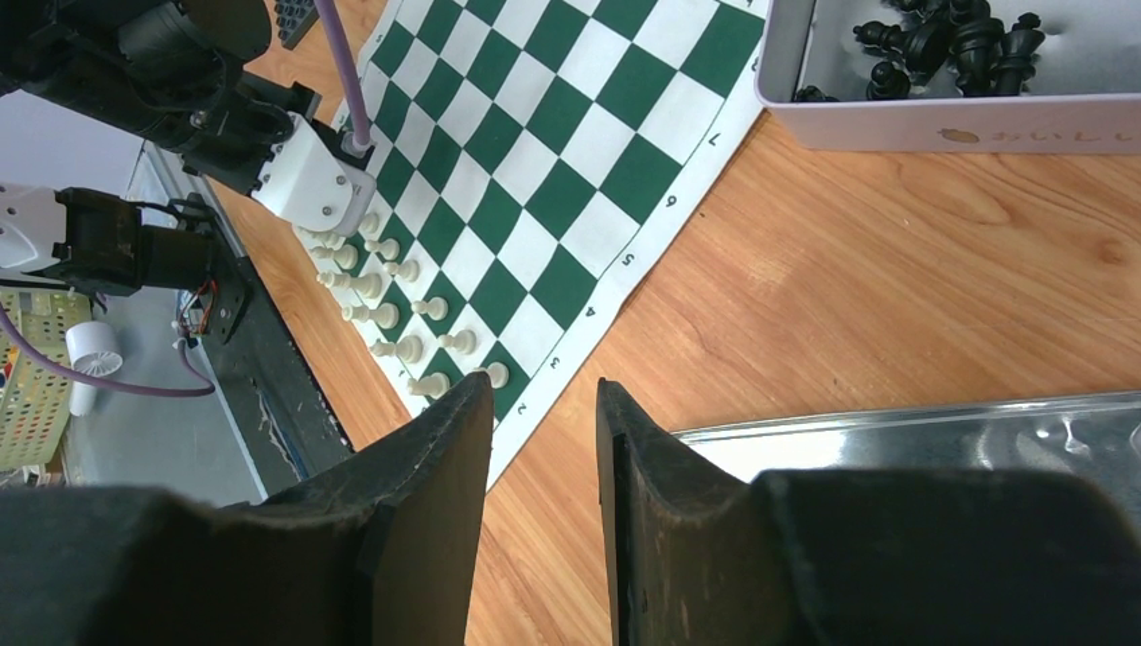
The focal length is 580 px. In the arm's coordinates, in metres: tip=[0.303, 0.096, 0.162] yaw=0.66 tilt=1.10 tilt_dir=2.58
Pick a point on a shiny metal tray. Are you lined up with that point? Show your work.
Shiny metal tray: at (1063, 434)
Where the gripper would land, going straight down: (733, 388)
Offset right in the image ≈ 0.118 m
Offset up in the image ≈ -0.017 m
Image right, in the arm's axes = (cos(yaw), sin(yaw)) = (cos(0.66), sin(0.66)) = (0.790, 0.613)
Image up, in the arm's axes = (-sin(yaw), cos(yaw)) = (-0.613, 0.790)
Move = offset right * image right + offset up * image up = 0.118 * (0.790, 0.613) + (-0.017) * (-0.613, 0.790) = (0.104, 0.059) m
Target = tip + move = (0.303, 0.096) + (0.104, 0.059) = (0.407, 0.155) m
Length of the move = sqrt(0.104^2 + 0.059^2) = 0.120 m
Lined up (within 0.02 m)? 0.120 >= 0.02, so no
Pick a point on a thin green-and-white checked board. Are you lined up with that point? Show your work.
Thin green-and-white checked board: at (564, 113)
Where the gripper would land, going straight down: (733, 388)
Offset right in the image ≈ -0.095 m
Offset up in the image ≈ 0.163 m
Image right, in the arm's axes = (cos(yaw), sin(yaw)) = (cos(0.66), sin(0.66)) = (0.790, 0.613)
Image up, in the arm's axes = (-sin(yaw), cos(yaw)) = (-0.613, 0.790)
Move = offset right * image right + offset up * image up = -0.095 * (0.790, 0.613) + 0.163 * (-0.613, 0.790) = (-0.175, 0.071) m
Target = tip + move = (0.303, 0.096) + (-0.175, 0.071) = (0.128, 0.167) m
Length of the move = sqrt((-0.175)^2 + 0.071^2) = 0.189 m
Lined up (within 0.02 m)? 0.189 >= 0.02, so no
